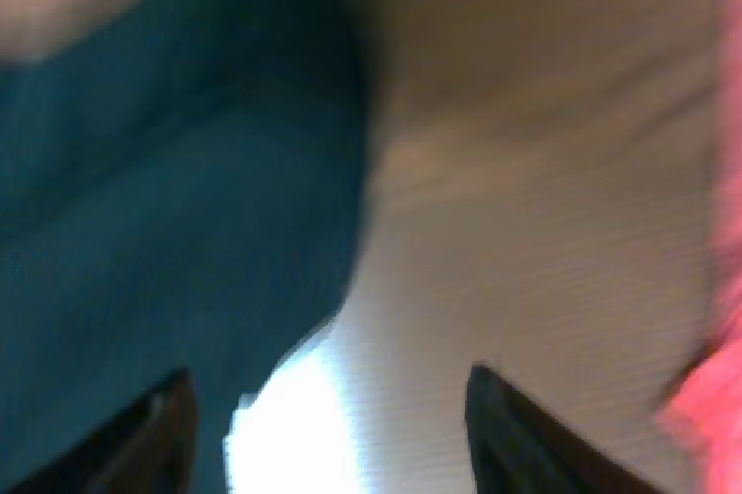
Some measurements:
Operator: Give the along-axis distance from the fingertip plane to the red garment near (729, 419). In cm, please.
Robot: 7.9
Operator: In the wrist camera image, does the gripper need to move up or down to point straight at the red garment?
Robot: down
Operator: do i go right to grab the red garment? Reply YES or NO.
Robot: YES
